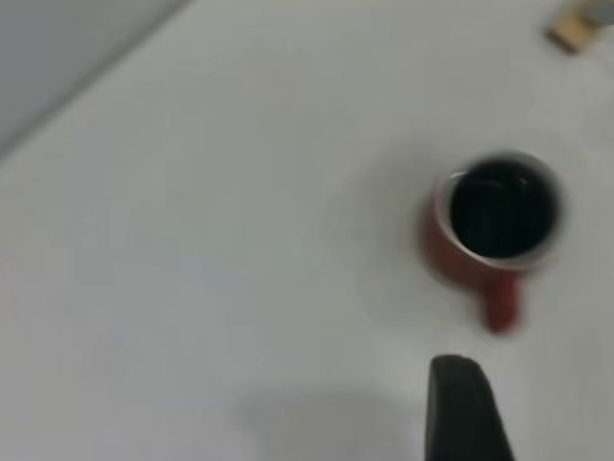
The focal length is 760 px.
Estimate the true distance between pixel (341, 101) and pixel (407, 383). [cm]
Measured point to point, pixel (341, 101) and pixel (407, 383) are 22.2 centimeters apart.
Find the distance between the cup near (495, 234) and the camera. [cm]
The camera depth at the cup near (495, 234) is 52.4 centimeters.
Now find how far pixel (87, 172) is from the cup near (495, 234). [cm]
Measured in 3D, the distance from the cup near (495, 234) to pixel (87, 172) is 31.6 centimeters.
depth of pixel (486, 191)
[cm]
From the lens, pixel (486, 191) is about 52.6 centimeters away.
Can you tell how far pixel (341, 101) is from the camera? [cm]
In camera coordinates, pixel (341, 101) has a depth of 59.4 centimeters.
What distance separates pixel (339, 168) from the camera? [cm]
From the lens, pixel (339, 168) is about 57.9 centimeters away.
